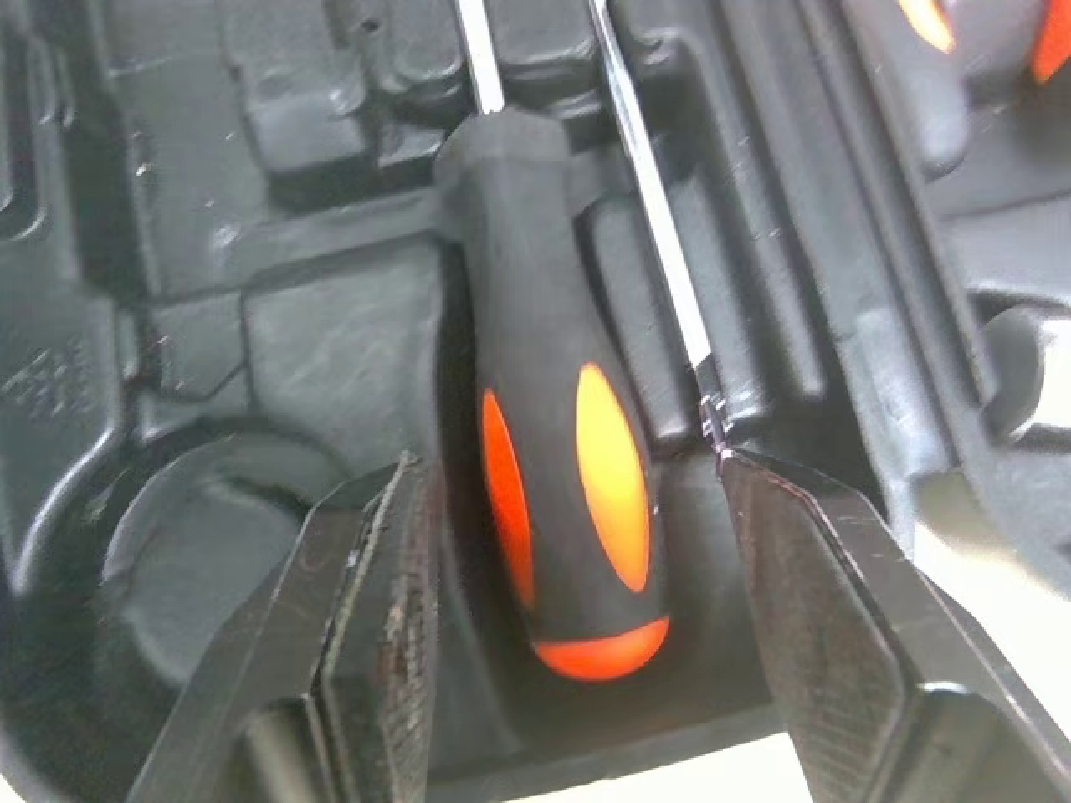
Give an estimate of the overall length of the screwdriver handle. (Unit: mm) Just the number. Answer: 91
What's the grasp width for the screwdriver handle in mm? Just the number. Answer: 25
